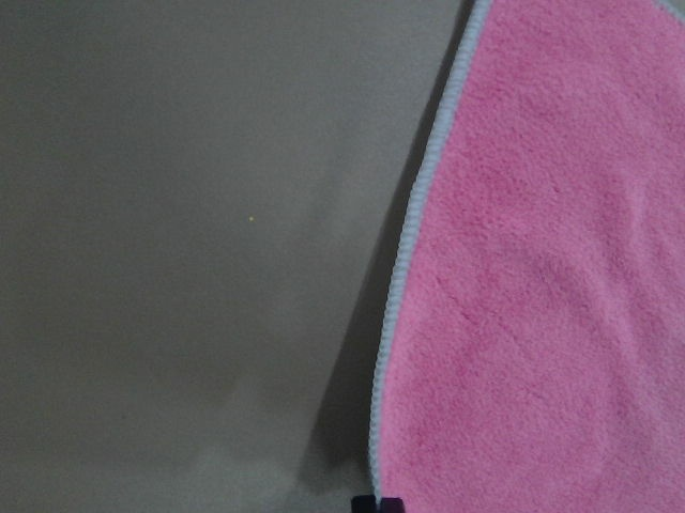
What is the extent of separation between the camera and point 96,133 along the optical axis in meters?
0.14

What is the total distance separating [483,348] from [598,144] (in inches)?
3.81

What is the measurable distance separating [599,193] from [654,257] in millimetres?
43

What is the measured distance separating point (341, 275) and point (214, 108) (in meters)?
0.07

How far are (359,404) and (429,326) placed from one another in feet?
0.12

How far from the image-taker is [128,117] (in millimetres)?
145

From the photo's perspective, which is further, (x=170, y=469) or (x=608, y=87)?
(x=608, y=87)

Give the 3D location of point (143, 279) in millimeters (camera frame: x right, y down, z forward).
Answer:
(-60, 6, 149)

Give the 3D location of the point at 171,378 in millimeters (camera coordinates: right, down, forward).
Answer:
(-53, 37, 153)

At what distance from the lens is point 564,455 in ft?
0.67

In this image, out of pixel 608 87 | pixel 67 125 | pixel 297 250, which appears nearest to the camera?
pixel 67 125

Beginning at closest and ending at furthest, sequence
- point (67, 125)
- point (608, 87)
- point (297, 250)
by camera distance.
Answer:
1. point (67, 125)
2. point (297, 250)
3. point (608, 87)

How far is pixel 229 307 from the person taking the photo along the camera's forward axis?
158mm

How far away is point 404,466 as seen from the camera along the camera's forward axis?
6.94 inches

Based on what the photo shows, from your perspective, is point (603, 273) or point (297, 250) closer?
point (297, 250)

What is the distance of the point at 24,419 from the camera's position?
14.0 centimetres

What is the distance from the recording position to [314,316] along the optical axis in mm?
168

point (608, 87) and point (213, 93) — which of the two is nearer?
point (213, 93)

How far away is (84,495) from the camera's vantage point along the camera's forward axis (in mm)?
147

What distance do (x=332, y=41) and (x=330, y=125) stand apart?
2.8cm

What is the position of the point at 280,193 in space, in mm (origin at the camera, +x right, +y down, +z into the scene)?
(-20, -21, 162)

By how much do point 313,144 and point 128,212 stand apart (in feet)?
0.20

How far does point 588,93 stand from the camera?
199 millimetres
